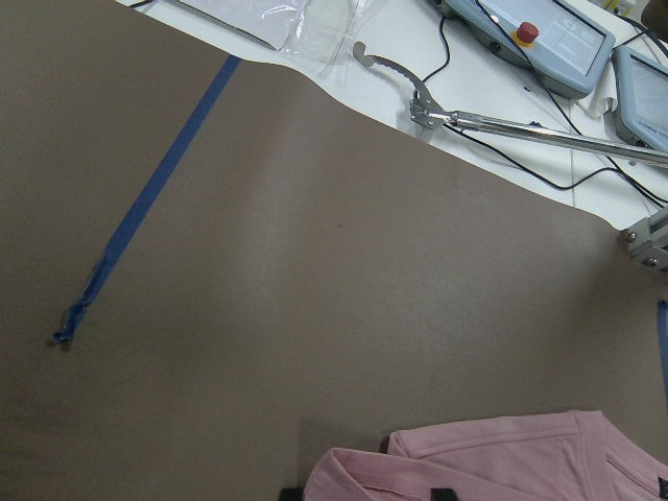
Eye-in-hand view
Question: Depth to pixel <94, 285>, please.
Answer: approx. 26.5 cm

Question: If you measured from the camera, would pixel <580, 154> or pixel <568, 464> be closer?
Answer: pixel <568, 464>

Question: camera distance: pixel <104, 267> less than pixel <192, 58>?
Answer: yep

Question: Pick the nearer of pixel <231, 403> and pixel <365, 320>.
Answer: pixel <231, 403>

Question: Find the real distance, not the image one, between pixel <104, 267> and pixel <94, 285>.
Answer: approx. 1.2 cm

